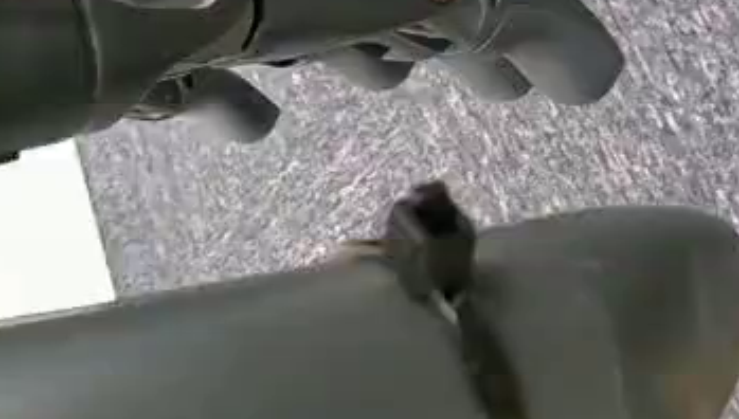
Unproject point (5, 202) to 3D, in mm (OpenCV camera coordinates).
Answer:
(-500, -8, 1266)

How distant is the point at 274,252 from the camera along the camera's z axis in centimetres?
96.9

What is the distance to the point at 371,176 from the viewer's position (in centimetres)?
86.3

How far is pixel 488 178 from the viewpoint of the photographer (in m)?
0.759

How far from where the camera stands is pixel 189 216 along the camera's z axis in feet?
3.570

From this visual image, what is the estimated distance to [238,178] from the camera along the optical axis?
1016mm

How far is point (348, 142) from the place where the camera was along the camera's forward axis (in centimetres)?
88.7

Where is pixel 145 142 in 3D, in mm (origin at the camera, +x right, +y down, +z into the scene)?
(-281, -81, 1164)

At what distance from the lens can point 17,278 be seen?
121.6 centimetres

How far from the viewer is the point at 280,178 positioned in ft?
3.167

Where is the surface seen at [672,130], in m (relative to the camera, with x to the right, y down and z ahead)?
(0.211, -0.055, 0.635)

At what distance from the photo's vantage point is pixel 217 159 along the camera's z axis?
1049 mm
